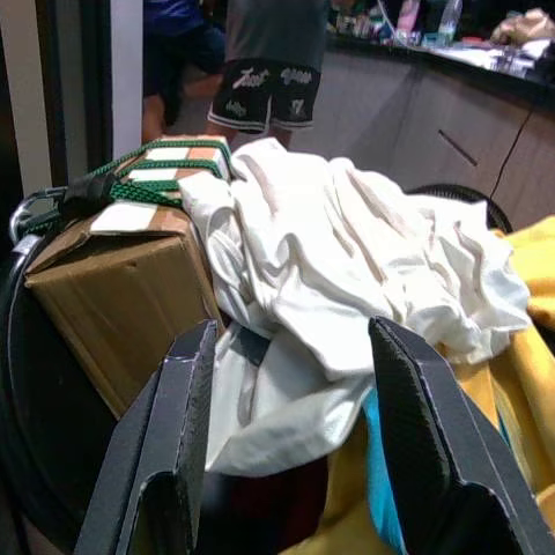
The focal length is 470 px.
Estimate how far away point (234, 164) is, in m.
0.361
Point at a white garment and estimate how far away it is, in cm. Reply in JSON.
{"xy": [319, 248], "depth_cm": 26.7}
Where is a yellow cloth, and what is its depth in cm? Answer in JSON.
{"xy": [523, 384], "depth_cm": 24.4}
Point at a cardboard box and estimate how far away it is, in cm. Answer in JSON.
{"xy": [121, 282], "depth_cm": 28.0}
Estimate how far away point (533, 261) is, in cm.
29.4
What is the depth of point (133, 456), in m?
0.070
